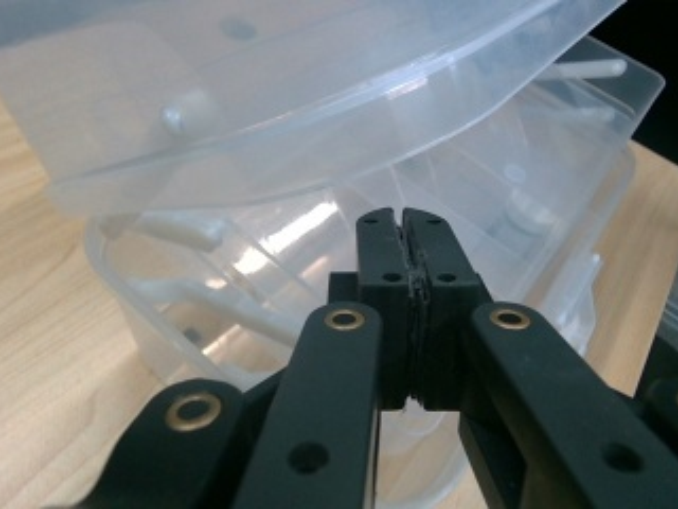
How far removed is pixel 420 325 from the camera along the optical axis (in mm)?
86

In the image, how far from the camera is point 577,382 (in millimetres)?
60

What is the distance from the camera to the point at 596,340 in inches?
13.31

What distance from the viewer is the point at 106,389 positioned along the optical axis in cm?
26.2

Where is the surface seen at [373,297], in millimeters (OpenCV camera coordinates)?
(7, 8, 85)

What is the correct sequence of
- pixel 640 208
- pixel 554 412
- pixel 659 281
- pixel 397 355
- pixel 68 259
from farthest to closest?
pixel 640 208 → pixel 659 281 → pixel 68 259 → pixel 397 355 → pixel 554 412

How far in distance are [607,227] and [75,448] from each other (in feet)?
1.459

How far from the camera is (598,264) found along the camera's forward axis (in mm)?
242

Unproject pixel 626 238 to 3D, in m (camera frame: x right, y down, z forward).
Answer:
(0.270, -0.015, 0.416)

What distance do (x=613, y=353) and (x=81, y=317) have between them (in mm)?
366

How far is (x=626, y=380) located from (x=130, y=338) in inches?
13.27

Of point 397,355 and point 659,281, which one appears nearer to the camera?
point 397,355

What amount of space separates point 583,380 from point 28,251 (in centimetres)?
34.1

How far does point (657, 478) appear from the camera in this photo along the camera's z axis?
44 mm

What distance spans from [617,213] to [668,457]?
46.2cm

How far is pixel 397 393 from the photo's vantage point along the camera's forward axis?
0.278 ft

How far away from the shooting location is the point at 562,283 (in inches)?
9.42

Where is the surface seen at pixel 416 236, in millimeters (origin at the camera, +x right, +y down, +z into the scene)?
(19, -4, 109)

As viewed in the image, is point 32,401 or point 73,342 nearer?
point 32,401

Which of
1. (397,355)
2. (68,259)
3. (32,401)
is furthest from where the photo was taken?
(68,259)

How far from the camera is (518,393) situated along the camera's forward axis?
5.9 centimetres

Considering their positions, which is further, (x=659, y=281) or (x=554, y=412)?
(x=659, y=281)

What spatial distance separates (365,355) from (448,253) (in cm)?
3.6
